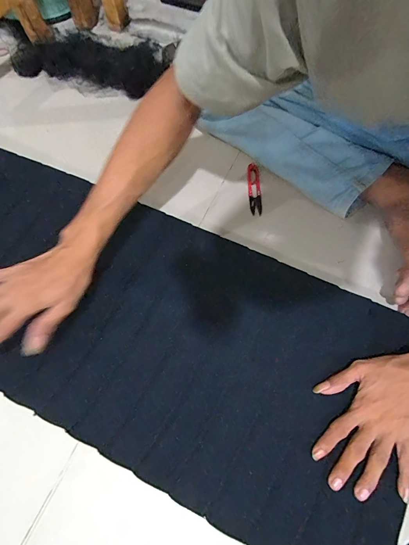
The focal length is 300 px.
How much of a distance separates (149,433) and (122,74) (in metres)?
0.69

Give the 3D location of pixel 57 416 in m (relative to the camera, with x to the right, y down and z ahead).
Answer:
(-0.188, 0.184, 0.384)

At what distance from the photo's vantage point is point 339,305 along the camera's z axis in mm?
447

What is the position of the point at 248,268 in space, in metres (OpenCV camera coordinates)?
(0.071, -0.007, 0.478)

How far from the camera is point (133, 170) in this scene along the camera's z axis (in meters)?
0.39

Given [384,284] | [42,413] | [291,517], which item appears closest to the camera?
[291,517]

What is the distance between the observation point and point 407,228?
1.529ft

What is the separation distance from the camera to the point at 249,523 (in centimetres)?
33.9

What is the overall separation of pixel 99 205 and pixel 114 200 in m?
0.02

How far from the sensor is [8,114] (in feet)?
2.01

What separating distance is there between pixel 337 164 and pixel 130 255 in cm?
37.0

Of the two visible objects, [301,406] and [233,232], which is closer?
[301,406]

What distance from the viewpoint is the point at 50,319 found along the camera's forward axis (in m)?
0.37

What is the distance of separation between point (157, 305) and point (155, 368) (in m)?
0.09

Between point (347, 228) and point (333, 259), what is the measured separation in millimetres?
60

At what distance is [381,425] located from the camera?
364 millimetres

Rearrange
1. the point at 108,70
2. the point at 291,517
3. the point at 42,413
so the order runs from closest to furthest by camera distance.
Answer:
the point at 291,517, the point at 42,413, the point at 108,70

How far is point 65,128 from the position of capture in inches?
23.72

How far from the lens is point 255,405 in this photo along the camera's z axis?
40.3 centimetres

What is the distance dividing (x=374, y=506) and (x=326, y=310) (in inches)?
9.29

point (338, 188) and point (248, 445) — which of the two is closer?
point (248, 445)

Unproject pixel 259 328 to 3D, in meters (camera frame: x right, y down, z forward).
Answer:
(0.083, 0.085, 0.452)

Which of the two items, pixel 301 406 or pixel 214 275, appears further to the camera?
pixel 214 275
